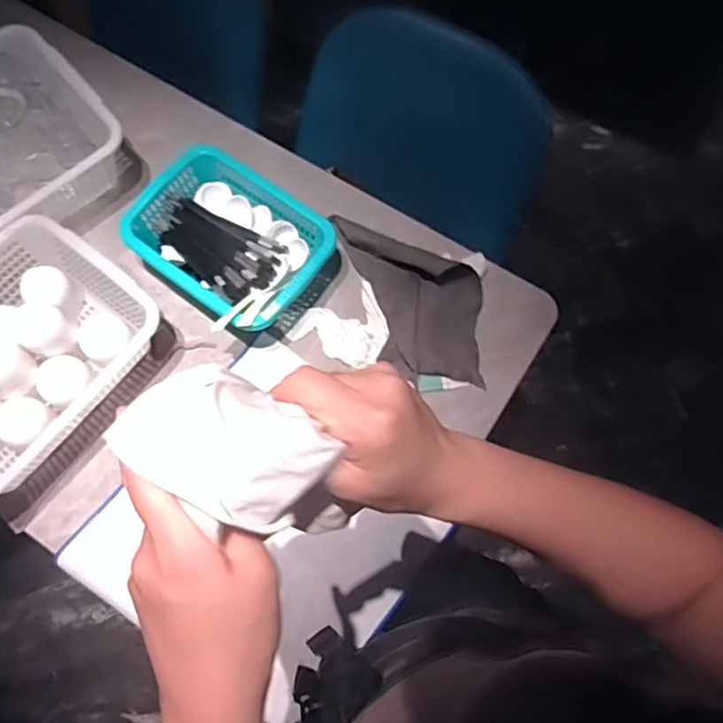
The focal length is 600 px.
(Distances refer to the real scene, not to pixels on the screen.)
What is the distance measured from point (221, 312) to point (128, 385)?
0.606ft

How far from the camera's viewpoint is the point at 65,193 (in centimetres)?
88.6

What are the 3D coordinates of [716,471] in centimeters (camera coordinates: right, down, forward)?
(94.0, 29.8, 164.0)

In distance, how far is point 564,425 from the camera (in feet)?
5.204

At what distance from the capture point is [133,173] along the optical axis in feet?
3.247

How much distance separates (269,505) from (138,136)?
901 millimetres

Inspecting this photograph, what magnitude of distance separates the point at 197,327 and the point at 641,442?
1.261 metres

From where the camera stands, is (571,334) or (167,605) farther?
(571,334)

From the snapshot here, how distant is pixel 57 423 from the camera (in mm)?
745

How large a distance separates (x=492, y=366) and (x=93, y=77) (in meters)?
0.835

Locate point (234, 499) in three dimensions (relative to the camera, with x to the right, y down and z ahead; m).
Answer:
(-0.057, 0.062, 0.257)

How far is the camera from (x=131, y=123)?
99.0 cm

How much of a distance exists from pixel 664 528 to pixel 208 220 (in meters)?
0.703

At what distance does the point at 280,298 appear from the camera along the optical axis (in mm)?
808

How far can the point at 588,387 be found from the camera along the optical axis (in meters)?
1.649

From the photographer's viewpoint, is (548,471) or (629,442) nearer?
(548,471)

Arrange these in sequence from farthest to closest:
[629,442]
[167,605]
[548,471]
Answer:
[629,442], [548,471], [167,605]

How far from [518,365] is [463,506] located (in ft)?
1.904

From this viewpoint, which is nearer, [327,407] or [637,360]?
[327,407]

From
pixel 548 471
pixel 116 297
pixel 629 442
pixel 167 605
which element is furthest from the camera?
pixel 629 442

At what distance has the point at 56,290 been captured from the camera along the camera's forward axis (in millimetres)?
820

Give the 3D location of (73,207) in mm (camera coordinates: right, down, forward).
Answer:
(-451, -239, 915)

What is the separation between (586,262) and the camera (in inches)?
66.90
